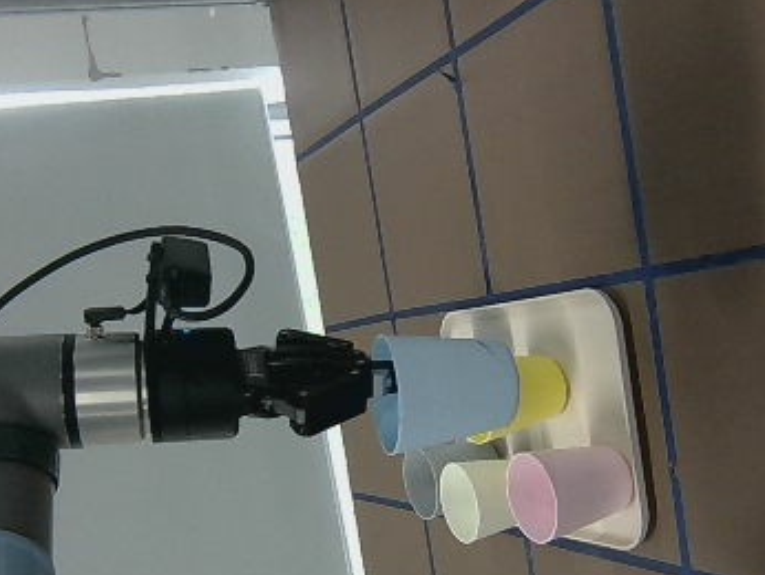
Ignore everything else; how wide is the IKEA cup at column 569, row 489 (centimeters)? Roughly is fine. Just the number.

6

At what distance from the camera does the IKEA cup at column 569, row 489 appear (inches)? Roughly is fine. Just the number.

32

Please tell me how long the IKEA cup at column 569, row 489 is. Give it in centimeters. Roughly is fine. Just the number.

10

